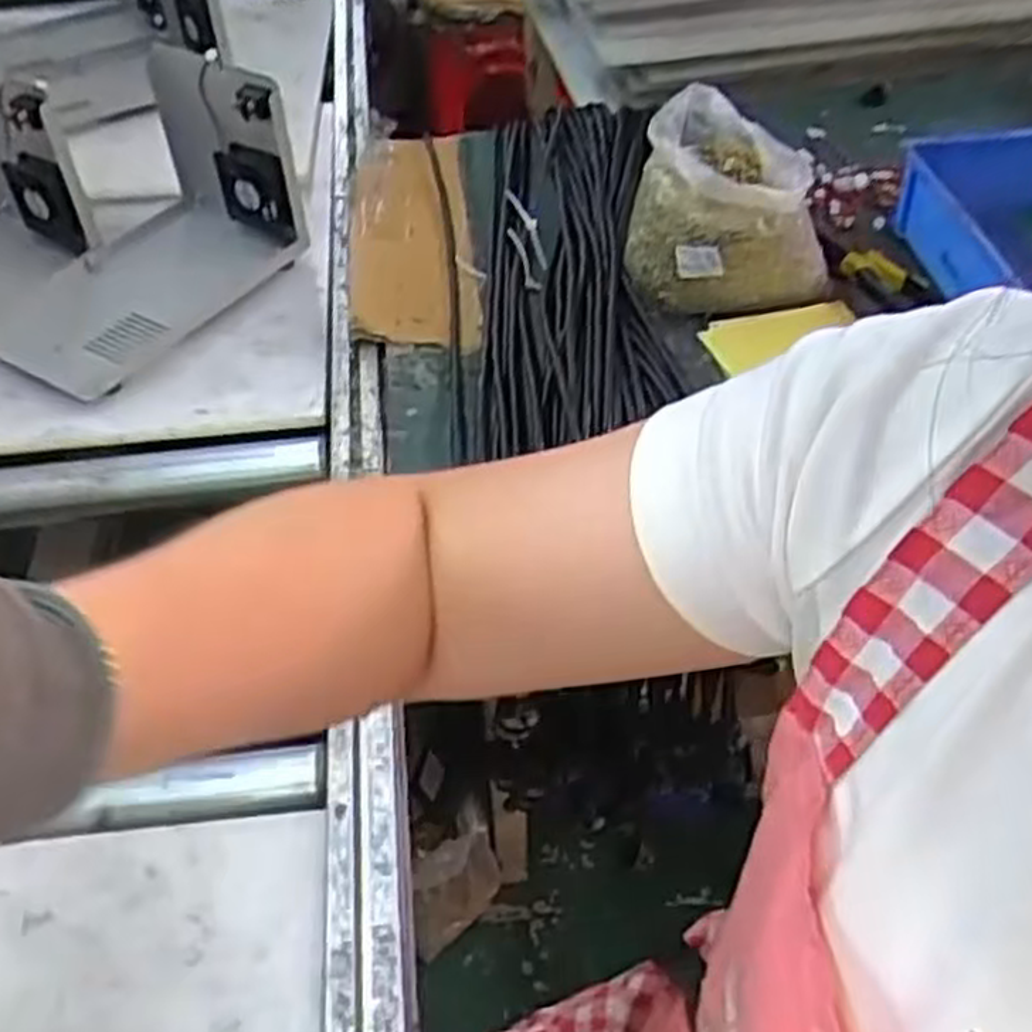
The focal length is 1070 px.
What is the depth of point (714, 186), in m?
0.894
